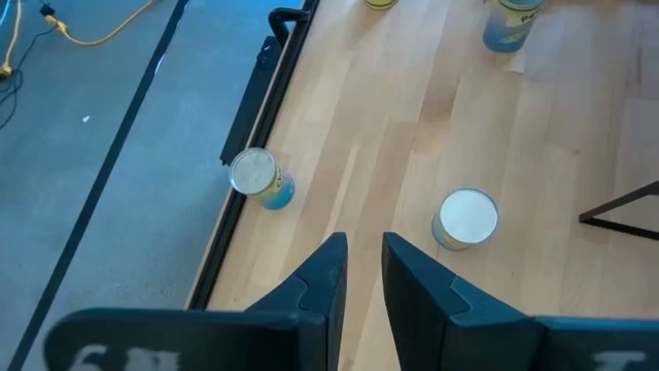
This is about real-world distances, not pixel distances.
dist the spot at pixel x=1, y=200 to the spot at pixel x=38, y=272 = 0.5 m.
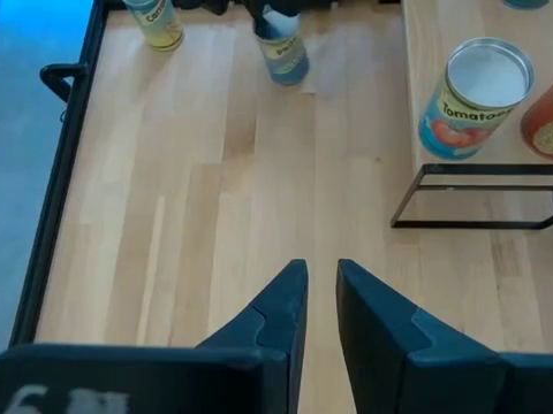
dist the spot at pixel x=433, y=206 to the spot at pixel x=377, y=98 = 0.2 m.
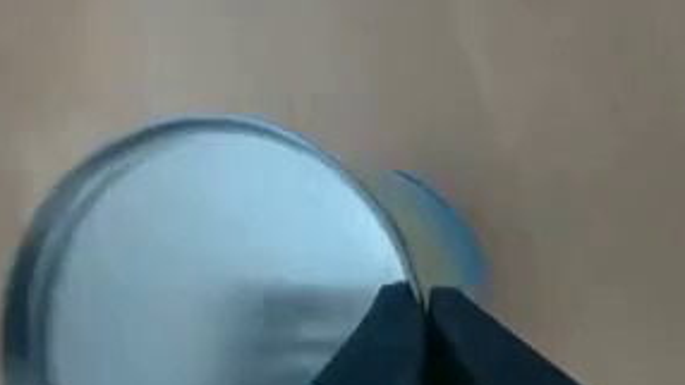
dist the spot at pixel x=221, y=127 to the spot at pixel x=432, y=206 = 0.1 m.
